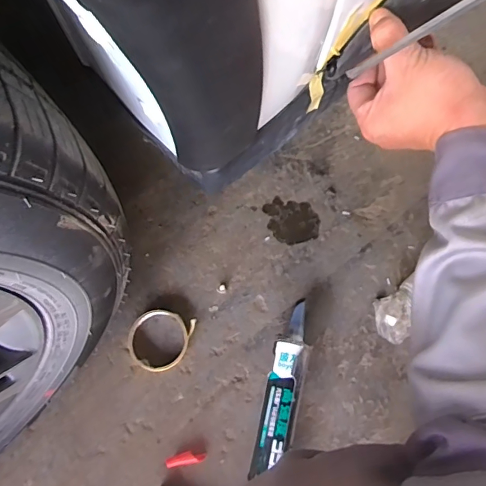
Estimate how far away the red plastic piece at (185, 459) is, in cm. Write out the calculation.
Edge pixels: (165, 462), (206, 454)
Actual size: about 5.4 cm
Apparent size = sqrt((206 - 165)^2 + (462 - 454)^2) = 42 px
Focal length: about 440 px
Distance from the camera = focal length * actual size / apparent size = 440 * 5.4 / 42 = 56.6 cm
